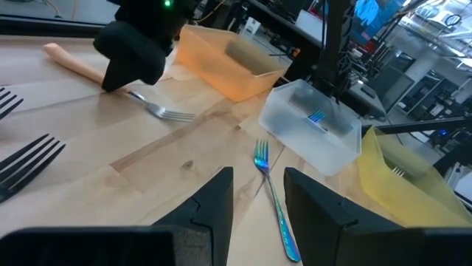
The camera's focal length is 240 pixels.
Question: If you stuck a marker halfway between the black fork seen at (20,170) and the blue fork seen at (261,150), which side of the marker would the blue fork seen at (261,150) be on, left or right? Format: JSON
Answer: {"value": "right"}

Question: Would a rightward swipe starting at the black fork seen at (20,170), as seen by the camera, head toward the blue fork seen at (261,150)? Format: JSON
Answer: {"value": "yes"}

Question: At a constant speed, which of the black fork seen at (20,170) or the blue fork seen at (261,150) would the camera reach later if heading straight for it? Format: JSON
Answer: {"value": "the blue fork"}

Question: Suppose you skip the blue fork seen at (261,150) except when it is nearer the camera than the black fork seen at (20,170). Do you skip the blue fork seen at (261,150)? Format: JSON
Answer: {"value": "yes"}

